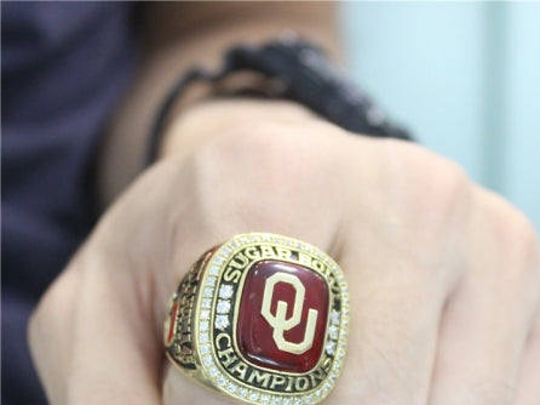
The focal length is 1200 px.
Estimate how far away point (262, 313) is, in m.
0.201
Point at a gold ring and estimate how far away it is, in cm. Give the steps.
Pixel: (262, 323)
Endpoints: (170, 308), (346, 335)
Span in pixels = sqrt((346 - 170)^2 + (335 - 308)^2) = 178 px
Real span: about 3.0 cm
Depth = focal length * real span / span in pixels = 1200 * 3.0 / 178 = 20.2 cm
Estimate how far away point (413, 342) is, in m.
0.213
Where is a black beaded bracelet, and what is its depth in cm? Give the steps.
Pixel: (294, 85)
Endpoints: (178, 80), (408, 131)
Span in pixels = sqrt((408 - 178)^2 + (131 - 80)^2) = 236 px
Real span: about 5.7 cm
Depth = focal length * real span / span in pixels = 1200 * 5.7 / 236 = 29.0 cm
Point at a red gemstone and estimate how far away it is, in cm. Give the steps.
Pixel: (282, 317)
Endpoints: (282, 261), (282, 370)
Span in pixels = 370 - 261 = 109 px
Real span: about 1.8 cm
Depth = focal length * real span / span in pixels = 1200 * 1.8 / 109 = 19.8 cm
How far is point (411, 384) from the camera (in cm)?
21.2
